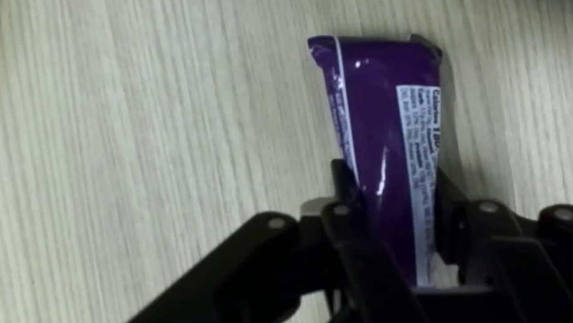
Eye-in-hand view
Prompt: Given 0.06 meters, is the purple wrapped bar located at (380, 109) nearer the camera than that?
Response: no

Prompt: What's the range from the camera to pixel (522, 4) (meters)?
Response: 0.157 meters

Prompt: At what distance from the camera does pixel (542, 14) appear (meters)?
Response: 0.156 meters

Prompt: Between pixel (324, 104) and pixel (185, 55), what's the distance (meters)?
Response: 0.060 meters

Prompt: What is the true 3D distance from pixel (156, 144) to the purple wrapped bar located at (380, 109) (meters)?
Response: 0.095 meters

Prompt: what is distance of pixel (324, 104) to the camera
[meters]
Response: 0.175 meters

